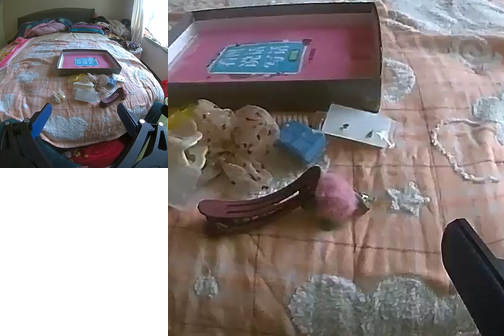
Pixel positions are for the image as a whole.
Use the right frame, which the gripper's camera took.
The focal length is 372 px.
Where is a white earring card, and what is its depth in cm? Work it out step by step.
Location: (359, 128)
Edges: (324, 117), (391, 134)
Apparent size = √((391 − 324)² + (134 − 117)²) = 69 px
Real size ≈ 6.8 cm
Depth = focal length × real size / apparent size = 372 × 6.8 / 69 = 36.7 cm
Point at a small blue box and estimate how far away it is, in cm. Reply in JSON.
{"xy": [302, 140], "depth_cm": 34.0}
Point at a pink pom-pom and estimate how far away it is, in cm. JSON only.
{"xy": [341, 197], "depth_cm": 28.0}
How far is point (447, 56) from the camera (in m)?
0.46
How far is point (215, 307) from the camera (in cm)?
26.1
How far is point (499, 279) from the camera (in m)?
0.08
